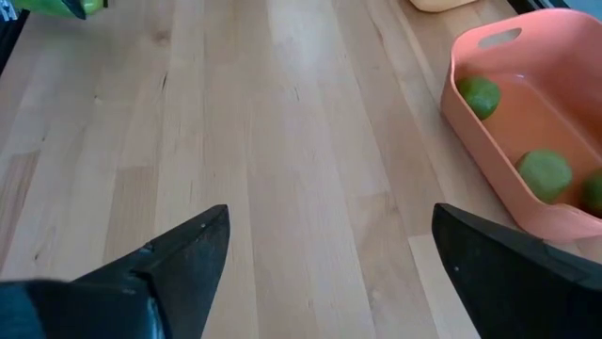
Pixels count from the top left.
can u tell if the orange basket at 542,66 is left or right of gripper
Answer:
Right.
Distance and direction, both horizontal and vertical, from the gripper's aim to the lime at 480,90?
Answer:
16.0 cm right, then 2.4 cm up.
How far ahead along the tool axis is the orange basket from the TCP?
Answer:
Around 25.0 cm.
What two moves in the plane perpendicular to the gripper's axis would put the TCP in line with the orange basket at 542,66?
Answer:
25.1 cm right, then 4.5 cm up.
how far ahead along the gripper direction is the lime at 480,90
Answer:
Around 20.0 cm.
